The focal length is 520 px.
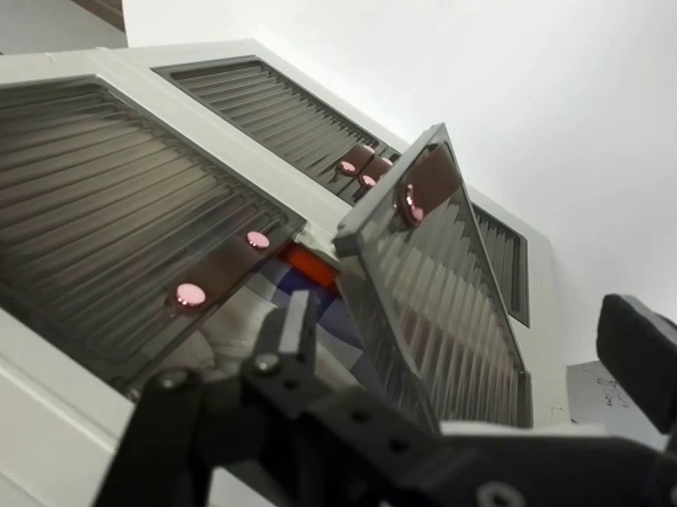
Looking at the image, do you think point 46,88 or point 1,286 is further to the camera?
point 46,88

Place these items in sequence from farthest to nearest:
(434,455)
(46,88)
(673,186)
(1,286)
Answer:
(673,186) > (46,88) > (1,286) > (434,455)

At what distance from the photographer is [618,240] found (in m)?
0.62

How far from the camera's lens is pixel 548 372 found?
0.39 metres

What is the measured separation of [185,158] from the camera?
1.248 feet

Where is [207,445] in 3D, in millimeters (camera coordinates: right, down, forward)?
(-26, 39, 106)

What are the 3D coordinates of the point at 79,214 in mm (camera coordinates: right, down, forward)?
(-140, -21, 286)

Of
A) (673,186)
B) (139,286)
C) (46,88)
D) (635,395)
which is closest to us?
(635,395)

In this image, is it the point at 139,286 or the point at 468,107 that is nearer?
the point at 139,286

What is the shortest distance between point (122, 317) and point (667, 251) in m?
0.61

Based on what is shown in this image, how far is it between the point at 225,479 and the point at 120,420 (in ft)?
0.15

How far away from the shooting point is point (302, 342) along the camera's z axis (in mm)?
128

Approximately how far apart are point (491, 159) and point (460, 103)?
3.08 inches

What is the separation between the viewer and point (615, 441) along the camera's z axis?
94 mm

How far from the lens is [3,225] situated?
0.835ft

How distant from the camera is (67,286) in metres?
0.24

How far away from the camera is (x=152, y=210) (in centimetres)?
31.9

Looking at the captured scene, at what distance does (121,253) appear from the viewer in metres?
0.28

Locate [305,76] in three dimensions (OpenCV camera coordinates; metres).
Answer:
(-0.041, -0.224, 0.656)

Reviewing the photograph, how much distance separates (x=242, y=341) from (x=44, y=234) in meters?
0.20

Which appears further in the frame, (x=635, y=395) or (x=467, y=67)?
(x=467, y=67)

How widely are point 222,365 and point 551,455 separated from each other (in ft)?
1.24

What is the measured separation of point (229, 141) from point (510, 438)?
0.37 meters
